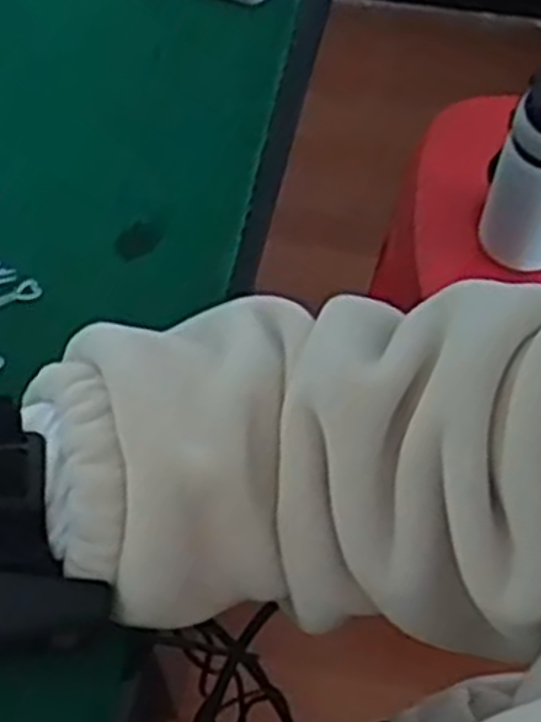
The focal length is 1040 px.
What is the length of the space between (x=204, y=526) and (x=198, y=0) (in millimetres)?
356

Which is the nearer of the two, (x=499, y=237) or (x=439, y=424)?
(x=439, y=424)

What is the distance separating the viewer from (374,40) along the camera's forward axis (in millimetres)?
1570

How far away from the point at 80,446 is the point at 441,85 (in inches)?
51.24

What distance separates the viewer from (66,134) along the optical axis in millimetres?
686

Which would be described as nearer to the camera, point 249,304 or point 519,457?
point 519,457

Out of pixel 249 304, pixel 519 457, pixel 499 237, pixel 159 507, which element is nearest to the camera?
pixel 519 457

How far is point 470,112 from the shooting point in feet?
3.031

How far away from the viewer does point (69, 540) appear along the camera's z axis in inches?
14.95

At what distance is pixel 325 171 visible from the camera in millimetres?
1481

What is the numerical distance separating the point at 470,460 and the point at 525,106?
501 millimetres

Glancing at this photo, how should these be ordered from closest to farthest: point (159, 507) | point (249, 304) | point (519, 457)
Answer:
point (519, 457), point (159, 507), point (249, 304)

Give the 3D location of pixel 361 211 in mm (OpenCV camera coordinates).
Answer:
(125, -205, 1481)

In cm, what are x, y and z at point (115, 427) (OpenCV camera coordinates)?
(-5.7, 2.5, 37.7)

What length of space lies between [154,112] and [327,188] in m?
0.833

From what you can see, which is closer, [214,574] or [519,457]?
[519,457]

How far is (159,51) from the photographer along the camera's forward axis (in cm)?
62.4

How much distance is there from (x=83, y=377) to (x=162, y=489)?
6.0cm

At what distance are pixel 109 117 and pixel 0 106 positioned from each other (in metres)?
0.076

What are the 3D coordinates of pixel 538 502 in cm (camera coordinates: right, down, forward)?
(8.5, 4.6, 33.3)

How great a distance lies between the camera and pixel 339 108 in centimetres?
150.0

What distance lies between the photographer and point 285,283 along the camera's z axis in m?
1.372

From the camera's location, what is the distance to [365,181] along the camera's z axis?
1489 millimetres
